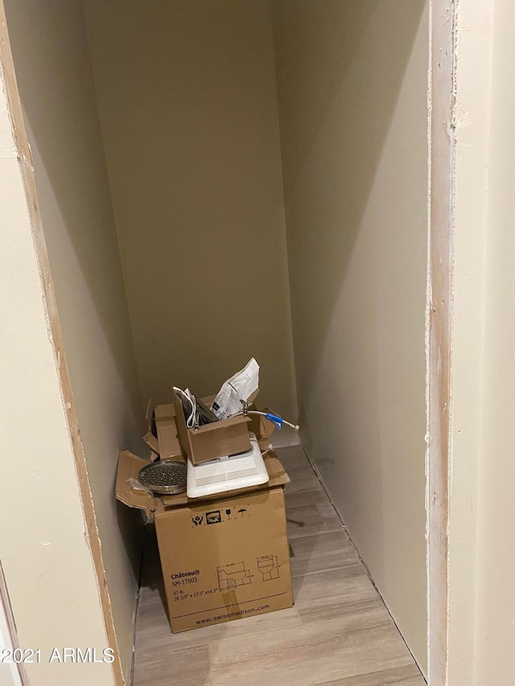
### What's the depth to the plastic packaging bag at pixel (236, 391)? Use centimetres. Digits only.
244.2

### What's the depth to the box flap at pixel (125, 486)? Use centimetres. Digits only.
225.1

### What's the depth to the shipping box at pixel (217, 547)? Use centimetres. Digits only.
228.7

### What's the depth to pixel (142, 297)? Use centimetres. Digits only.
316.7

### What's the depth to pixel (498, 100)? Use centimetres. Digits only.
160.9

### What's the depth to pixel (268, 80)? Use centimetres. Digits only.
305.7

